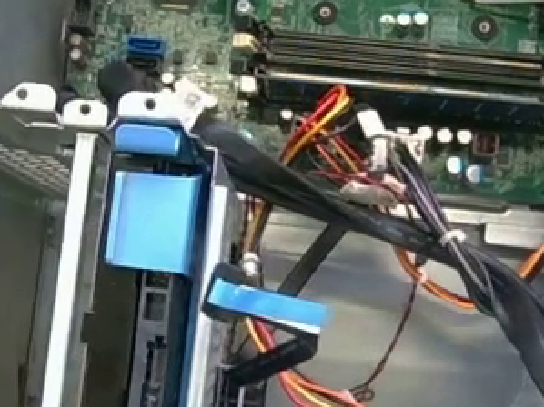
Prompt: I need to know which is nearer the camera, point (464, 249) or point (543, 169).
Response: point (464, 249)

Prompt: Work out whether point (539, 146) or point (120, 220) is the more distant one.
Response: point (539, 146)

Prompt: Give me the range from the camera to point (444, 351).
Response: 34.2 centimetres

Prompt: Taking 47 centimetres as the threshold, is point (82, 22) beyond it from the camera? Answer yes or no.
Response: no

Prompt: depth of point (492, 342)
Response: 34.1 centimetres

